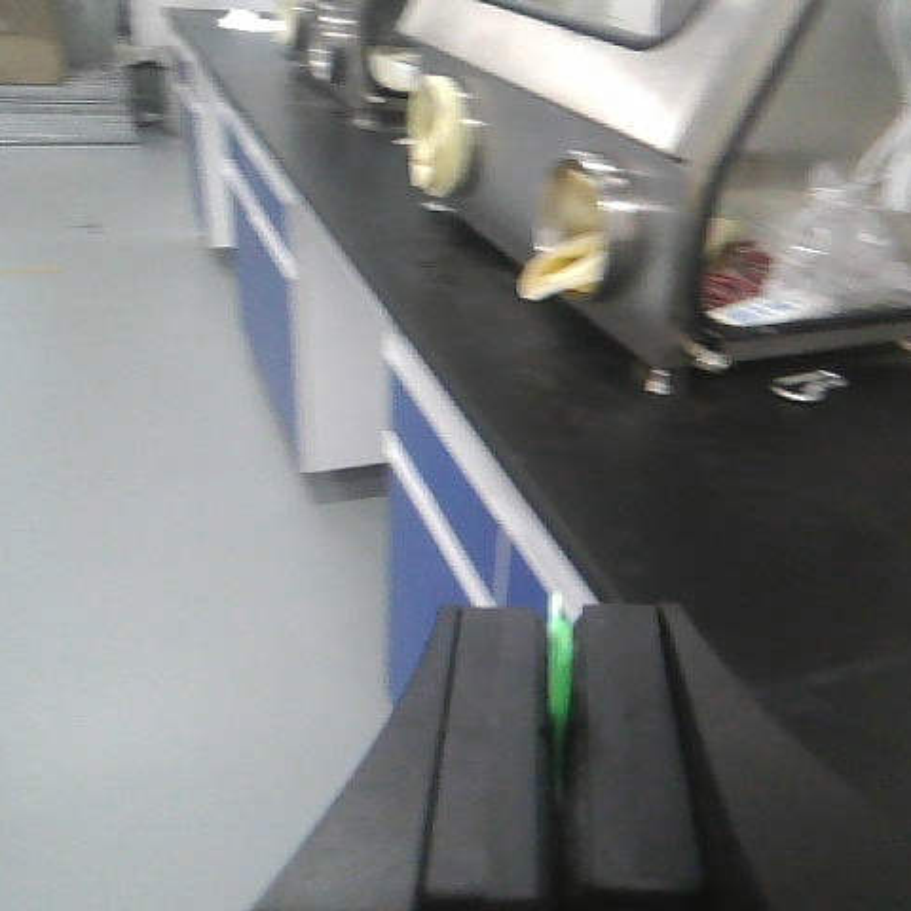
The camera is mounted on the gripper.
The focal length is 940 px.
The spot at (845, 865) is 13.6 inches above the work surface.
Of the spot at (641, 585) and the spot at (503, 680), the spot at (641, 585) is lower.
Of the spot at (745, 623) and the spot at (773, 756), the spot at (745, 623) is lower.
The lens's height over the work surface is 16.0 inches.
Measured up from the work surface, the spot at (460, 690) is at 13.1 inches.
